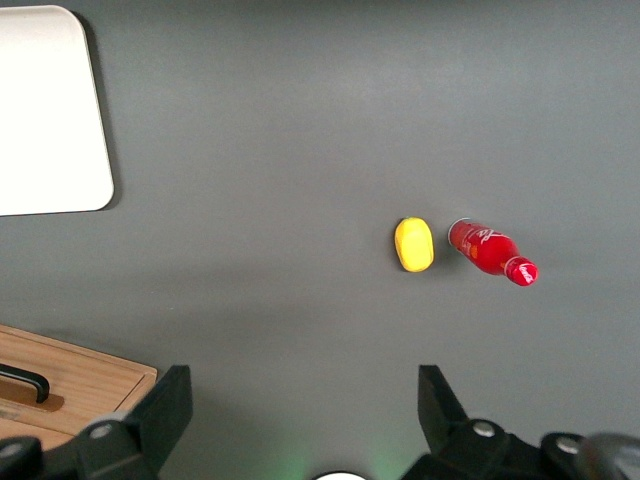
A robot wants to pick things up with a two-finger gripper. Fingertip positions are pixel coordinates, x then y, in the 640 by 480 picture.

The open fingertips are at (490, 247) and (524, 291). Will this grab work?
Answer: Yes

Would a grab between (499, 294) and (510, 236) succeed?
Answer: Yes

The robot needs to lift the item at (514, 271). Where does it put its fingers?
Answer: [[495, 281], [521, 244]]

